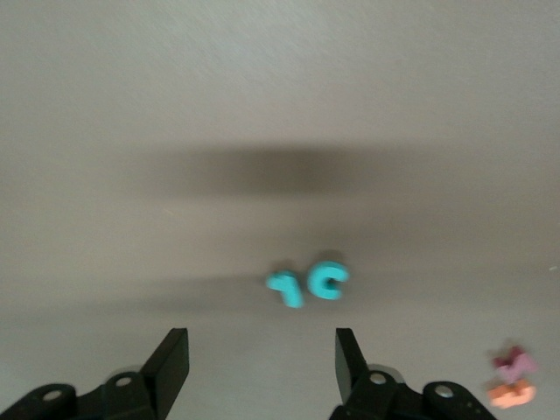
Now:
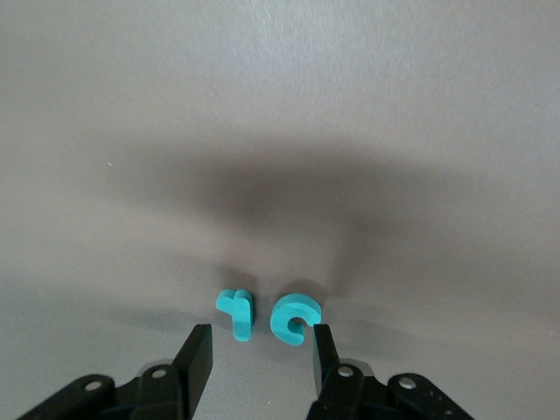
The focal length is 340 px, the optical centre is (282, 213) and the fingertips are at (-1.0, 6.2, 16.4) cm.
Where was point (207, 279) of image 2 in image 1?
[254, 260]
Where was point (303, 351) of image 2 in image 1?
[342, 302]
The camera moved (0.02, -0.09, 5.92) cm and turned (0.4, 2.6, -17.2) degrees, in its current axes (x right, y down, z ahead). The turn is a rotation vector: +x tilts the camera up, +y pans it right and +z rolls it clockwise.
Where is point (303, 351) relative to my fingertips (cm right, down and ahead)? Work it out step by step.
Match in image 1: (342, 302)
Lens distortion: small
Corrected for the turn = (342, 302) rotated by (-0.4, -2.6, 17.2) degrees = (297, 315)
Parallax in y = 315 - 351 = -36 px
Pixels from centre = 315 - 213 = 102 px
Depth = (focal length × move down - pixels from centre × move ahead) / parallax = (340 × (-0.09) - 102 × 5.92) / (-36) = (-30.6 - 603.84) / (-36) = -634.44 / (-36) = 17.6 cm
Right of the camera = (x - centre x) × depth / focal length = (303 - 282) × 17.6 / 340 = 1.1 cm
Down from the camera = (y - centre y) × depth / focal length = (351 - 213) × 17.6 / 340 = 7.1 cm
Offset = (right, down, depth) - fingertips = (1.1, 7.1, 17.6) - (-1.0, 6.2, 16.4) = (2.1, 0.9, 1.2) cm
Between the fingers? maybe
